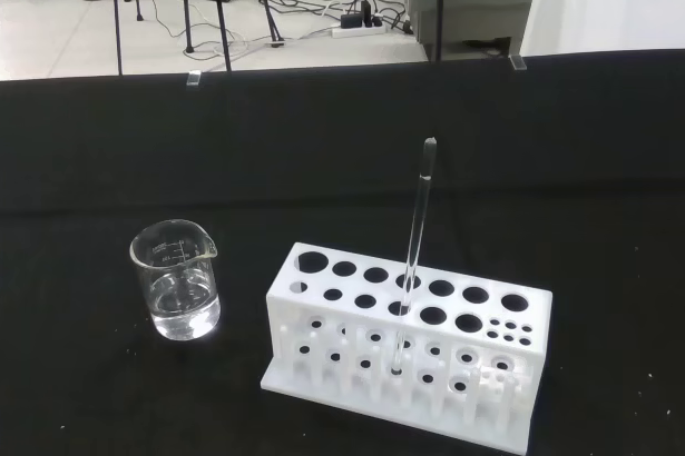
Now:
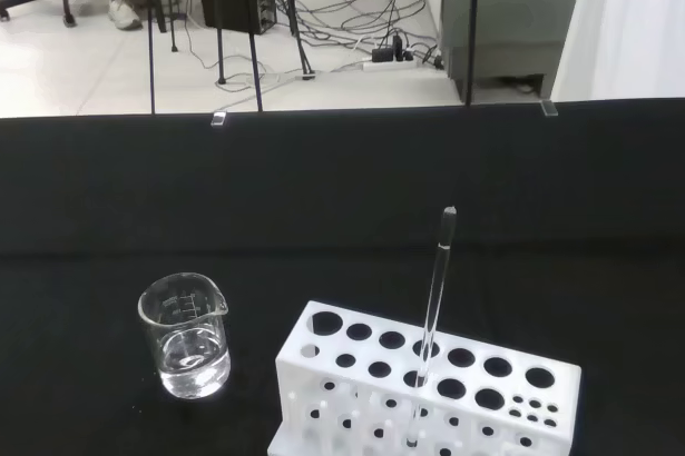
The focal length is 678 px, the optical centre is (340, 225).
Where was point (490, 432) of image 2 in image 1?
[469, 358]
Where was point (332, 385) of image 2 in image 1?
[319, 323]
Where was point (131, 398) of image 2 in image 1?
[125, 343]
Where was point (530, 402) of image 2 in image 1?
[506, 324]
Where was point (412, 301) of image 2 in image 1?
[392, 244]
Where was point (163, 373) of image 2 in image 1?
[155, 316]
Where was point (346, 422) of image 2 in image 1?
[335, 355]
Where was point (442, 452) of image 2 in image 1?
[425, 377]
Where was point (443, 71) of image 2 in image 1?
[412, 36]
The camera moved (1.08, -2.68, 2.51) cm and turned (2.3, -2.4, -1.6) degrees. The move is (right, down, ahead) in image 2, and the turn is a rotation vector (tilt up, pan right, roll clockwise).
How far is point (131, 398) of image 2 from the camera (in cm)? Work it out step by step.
Match in image 1: (125, 343)
Lens distortion: small
Corrected for the turn = (125, 343) rotated by (-2.3, 2.4, 1.6) degrees = (151, 364)
Shift in y = 364 - 398 = -34 px
Pixels from centre = 364 - 225 = 139 px
Depth = (focal length × move down - pixels from centre × move ahead) / shift = (678 × (-2.68) - 139 × 2.51) / (-34) = (-1817.04 - 348.89) / (-34) = -2165.93 / (-34) = 63.7 cm
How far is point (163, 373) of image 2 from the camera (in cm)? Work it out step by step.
Match in image 1: (155, 316)
Lens distortion: small
Corrected for the turn = (155, 316) rotated by (-2.3, 2.4, 1.6) degrees = (181, 338)
Shift in y = 338 - 373 = -35 px
Pixels from centre = 338 - 225 = 113 px
Depth = (focal length × move down - pixels from centre × move ahead) / shift = (678 × (-2.68) - 113 × 2.51) / (-35) = (-1817.04 - 283.63) / (-35) = -2100.67 / (-35) = 60.0 cm
